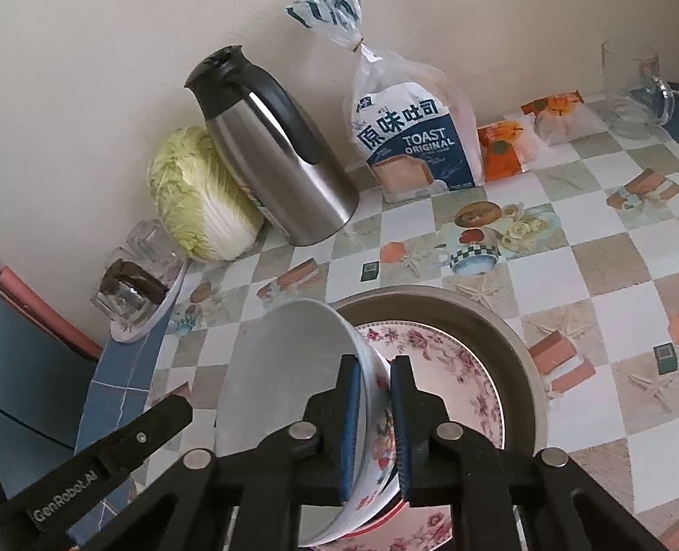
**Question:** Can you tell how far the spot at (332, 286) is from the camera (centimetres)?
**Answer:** Around 39.6 centimeters.

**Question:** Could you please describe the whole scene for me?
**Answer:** A black gripper is holding the rim of a white bowl above a metal basin that contains floral-patterned dishware. Behind it, on a checkered surface, are a cabbage, a steel jug with a black handle, a bag of toast bread, two small orange and clear packets and a glass mug. More glasses sit on a white tray at the left, and a plain pale wall is in the background.

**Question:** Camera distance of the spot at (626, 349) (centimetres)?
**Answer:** Around 19.4 centimeters.

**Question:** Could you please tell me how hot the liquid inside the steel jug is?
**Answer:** I'm sorry, but I can't tell from the photo whether the jug holds any liquid or how hot it might be.

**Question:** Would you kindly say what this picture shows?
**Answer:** It shows a gripper grasping a white bowl over a metal basin of dishes on a checkered surface, with food, glasses and a steel jug nearby.

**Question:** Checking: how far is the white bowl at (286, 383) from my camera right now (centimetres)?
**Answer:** Around 17.5 centimeters.

